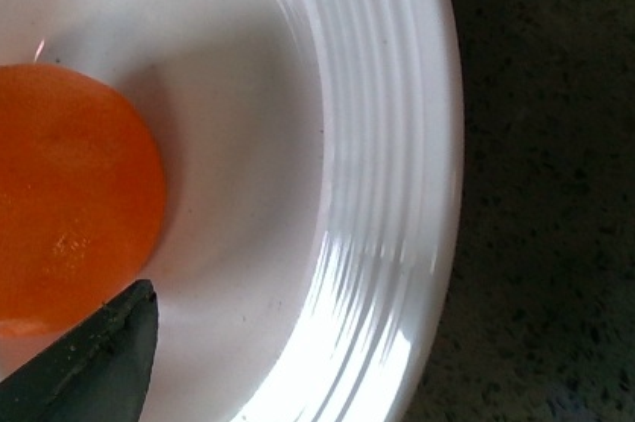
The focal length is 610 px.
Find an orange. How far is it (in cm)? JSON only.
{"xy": [22, 184], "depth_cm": 13.8}
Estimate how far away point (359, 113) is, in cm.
11.3
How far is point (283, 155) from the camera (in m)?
0.15
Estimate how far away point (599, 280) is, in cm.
11.6
